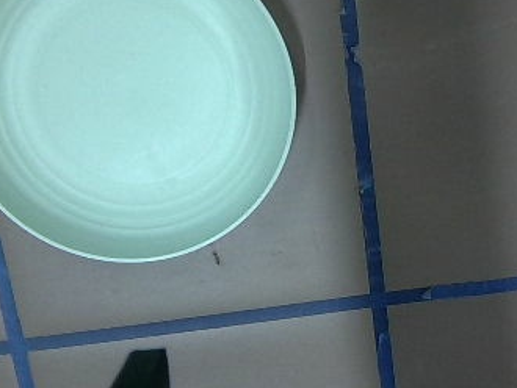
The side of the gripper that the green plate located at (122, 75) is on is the left.
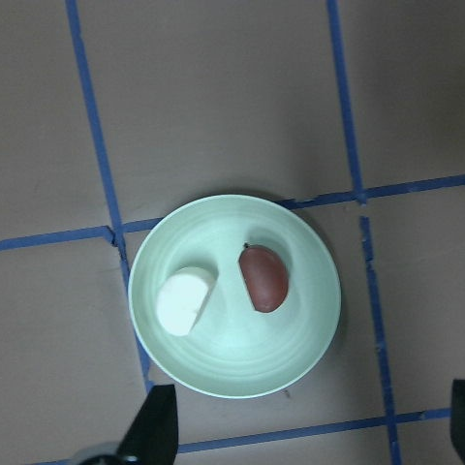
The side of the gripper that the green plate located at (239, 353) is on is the left.
